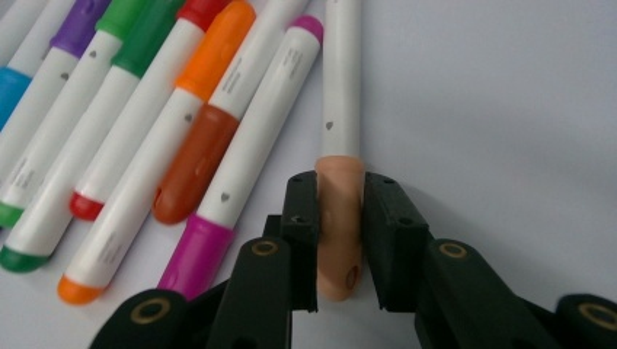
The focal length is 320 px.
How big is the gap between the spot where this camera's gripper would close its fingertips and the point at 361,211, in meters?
0.021

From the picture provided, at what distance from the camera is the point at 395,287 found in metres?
0.074

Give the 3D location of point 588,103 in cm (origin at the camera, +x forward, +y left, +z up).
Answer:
(11.7, -10.5, 2.6)

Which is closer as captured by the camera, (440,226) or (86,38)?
(440,226)

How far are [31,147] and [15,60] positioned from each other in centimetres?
4.6

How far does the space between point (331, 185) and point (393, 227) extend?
0.026 m

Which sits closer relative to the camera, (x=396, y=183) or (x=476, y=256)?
(x=476, y=256)

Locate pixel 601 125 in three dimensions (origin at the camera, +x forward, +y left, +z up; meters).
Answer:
(0.115, -0.107, 0.018)

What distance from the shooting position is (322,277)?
0.291ft

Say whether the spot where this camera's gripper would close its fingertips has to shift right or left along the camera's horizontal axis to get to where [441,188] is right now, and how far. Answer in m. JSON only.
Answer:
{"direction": "right", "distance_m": 0.041}

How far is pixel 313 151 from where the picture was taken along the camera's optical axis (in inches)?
5.00

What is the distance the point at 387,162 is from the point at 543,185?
5.6 centimetres

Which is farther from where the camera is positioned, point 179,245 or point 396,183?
point 179,245

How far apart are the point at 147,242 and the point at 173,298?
83 mm

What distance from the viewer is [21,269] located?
122 mm

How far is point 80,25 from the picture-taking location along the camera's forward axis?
0.469 ft

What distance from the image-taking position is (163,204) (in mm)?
118

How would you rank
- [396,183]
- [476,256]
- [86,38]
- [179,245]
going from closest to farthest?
[476,256] → [396,183] → [179,245] → [86,38]

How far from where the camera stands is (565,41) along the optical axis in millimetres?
124

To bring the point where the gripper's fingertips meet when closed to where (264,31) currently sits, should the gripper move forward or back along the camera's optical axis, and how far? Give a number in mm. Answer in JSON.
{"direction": "forward", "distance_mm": 19}

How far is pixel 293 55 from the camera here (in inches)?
5.00

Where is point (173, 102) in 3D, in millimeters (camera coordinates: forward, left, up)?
(128, 55, 29)

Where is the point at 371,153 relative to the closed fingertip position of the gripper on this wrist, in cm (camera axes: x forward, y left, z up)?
(1.1, -1.6, 1.5)

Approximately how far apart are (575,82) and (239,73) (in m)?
0.130

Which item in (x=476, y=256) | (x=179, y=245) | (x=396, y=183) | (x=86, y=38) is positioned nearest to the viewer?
(x=476, y=256)

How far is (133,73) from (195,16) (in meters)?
0.036

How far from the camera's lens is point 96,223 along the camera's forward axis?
12.0cm
